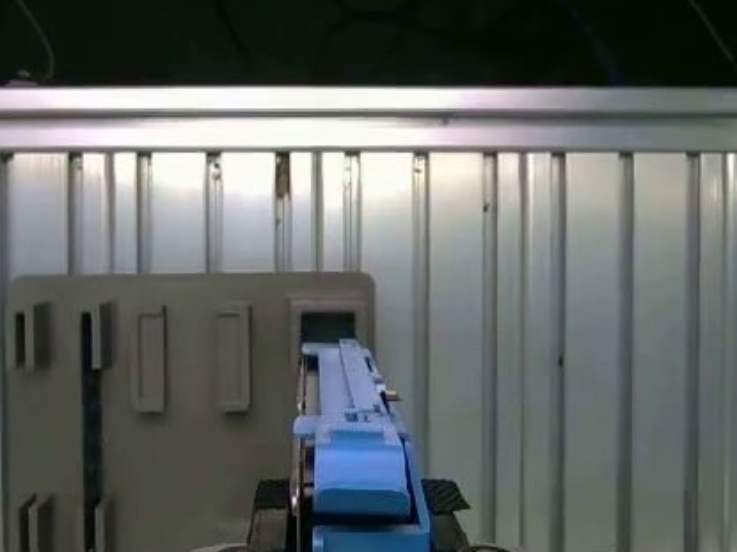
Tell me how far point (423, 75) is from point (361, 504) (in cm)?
118.2

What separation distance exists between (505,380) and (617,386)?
6.6 cm

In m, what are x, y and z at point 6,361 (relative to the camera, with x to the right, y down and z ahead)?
(-0.194, 0.046, 0.363)

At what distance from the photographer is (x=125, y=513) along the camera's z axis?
39.4 centimetres

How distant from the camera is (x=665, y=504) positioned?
43.2 centimetres

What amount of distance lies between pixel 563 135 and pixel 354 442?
31.9cm

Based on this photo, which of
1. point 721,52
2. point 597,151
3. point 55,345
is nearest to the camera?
point 55,345

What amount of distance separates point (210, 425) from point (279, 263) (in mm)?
99

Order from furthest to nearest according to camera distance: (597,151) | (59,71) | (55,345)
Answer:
(59,71)
(597,151)
(55,345)

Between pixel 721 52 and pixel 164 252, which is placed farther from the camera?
pixel 721 52

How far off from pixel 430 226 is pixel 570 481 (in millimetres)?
170

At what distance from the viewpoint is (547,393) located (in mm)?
423

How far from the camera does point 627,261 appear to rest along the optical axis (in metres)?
0.424

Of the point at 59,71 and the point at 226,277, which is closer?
the point at 226,277

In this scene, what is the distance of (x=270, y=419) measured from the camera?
398 millimetres

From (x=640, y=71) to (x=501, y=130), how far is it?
0.990m

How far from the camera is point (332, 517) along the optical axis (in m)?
0.125

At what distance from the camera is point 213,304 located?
0.392 meters

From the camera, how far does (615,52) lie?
49.75 inches

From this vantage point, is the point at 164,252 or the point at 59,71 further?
the point at 59,71

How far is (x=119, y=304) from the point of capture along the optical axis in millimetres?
387

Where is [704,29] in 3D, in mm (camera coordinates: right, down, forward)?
(593, -439, 1277)

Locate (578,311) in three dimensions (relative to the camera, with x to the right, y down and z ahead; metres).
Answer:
(0.121, 0.020, 0.422)
